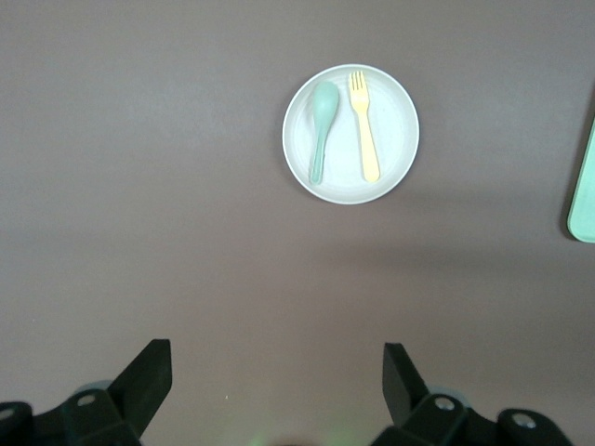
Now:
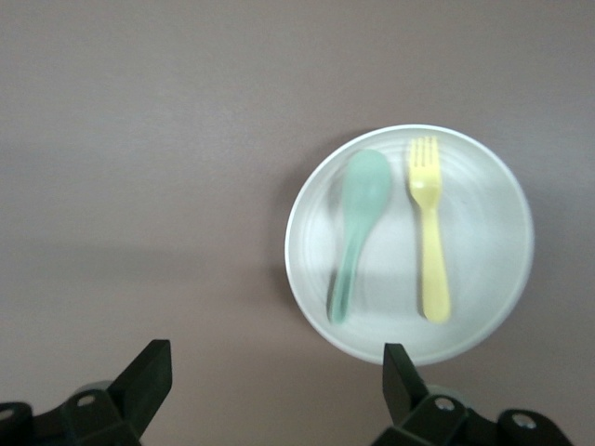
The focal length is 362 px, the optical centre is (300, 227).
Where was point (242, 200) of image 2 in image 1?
[257, 116]
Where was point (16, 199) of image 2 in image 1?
[132, 123]
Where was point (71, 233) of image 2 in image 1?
[163, 141]
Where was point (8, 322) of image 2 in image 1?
[130, 196]
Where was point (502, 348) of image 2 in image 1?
[414, 198]
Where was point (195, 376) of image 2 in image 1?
[236, 223]
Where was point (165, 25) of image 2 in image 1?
[210, 19]
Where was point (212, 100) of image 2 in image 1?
[238, 60]
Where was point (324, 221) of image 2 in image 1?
[304, 126]
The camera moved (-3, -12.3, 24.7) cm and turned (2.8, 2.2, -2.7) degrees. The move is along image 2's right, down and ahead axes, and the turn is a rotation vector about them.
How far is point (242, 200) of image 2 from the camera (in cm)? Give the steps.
Match in image 1: (257, 116)
Lens distortion: small
Corrected for the turn = (257, 116) rotated by (-2.8, -2.2, 2.7) degrees = (248, 132)
Shift in y = 132 − 200 = -68 px
Pixels from centre = 132 − 227 = -95 px
Depth = (focal length × move down − pixels from centre × move ahead) ÷ shift = (362 × (-12.3) − (-95) × 24.7) ÷ (-68) = (-4452.6 − (-2346.5)) ÷ (-68) = -2106.1 ÷ (-68) = 31.0 cm
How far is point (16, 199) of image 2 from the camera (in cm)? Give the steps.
Match in image 1: (132, 123)
Lens distortion: small
Corrected for the turn = (132, 123) rotated by (-2.8, -2.2, 2.7) degrees = (122, 132)
Shift in x = 122 − 16 = 106 px
Pixels from centre = 122 − 300 = -178 px
Depth = (focal length × move right − pixels from centre × move ahead) ÷ shift = (362 × (-3) − (-178) × 24.7) ÷ 106 = (-1086 − (-4396.6)) ÷ 106 = 3310.6 ÷ 106 = 31.2 cm
